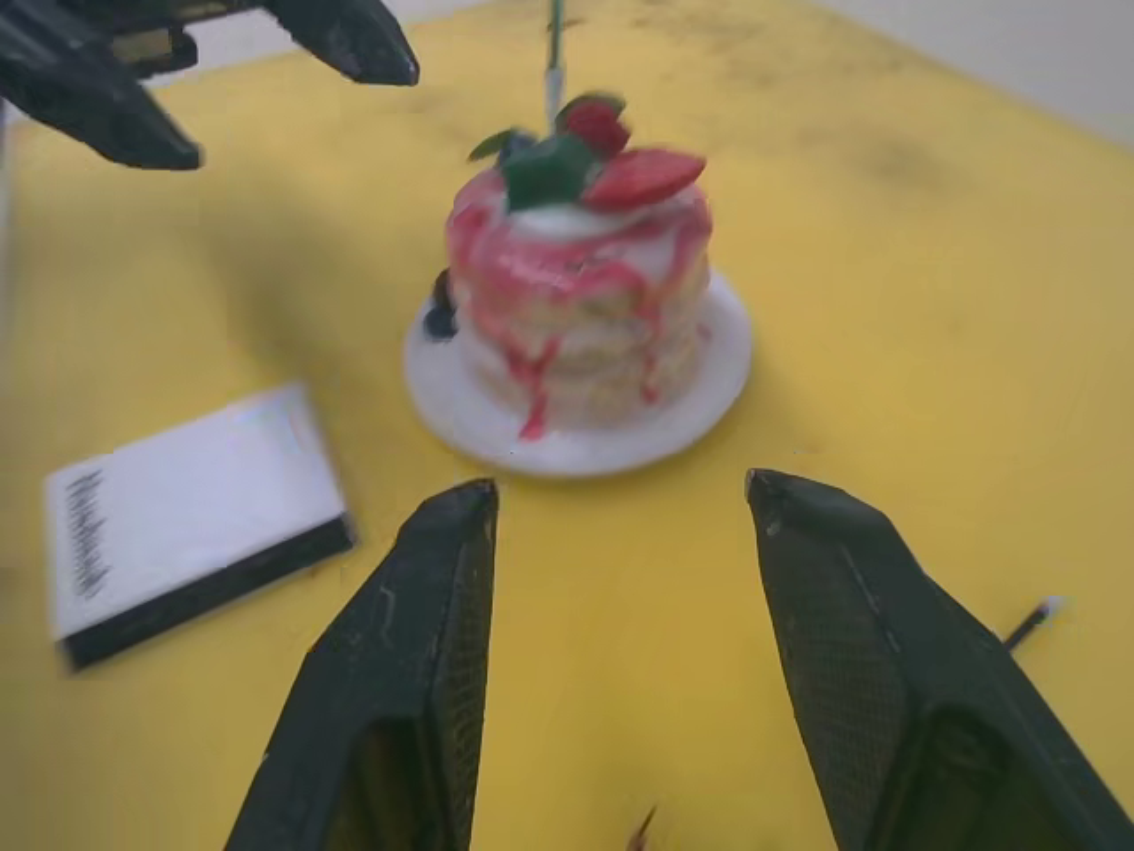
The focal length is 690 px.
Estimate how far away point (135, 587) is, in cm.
20.2
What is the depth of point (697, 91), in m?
0.38
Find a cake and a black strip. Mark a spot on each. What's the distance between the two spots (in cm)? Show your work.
Cake: pixel (576, 240), depth ≈ 18.4 cm
Black strip: pixel (163, 612), depth ≈ 19.6 cm
Gap in the image plane ≈ 15.8 cm
Depth gap = 19.6 - 18.4 = 1.2 cm
Straight-line distance = √(gap in the image plane² + depth gap²) = √(15.8² + 1.2²) = 15.8 cm
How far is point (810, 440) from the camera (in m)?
0.23
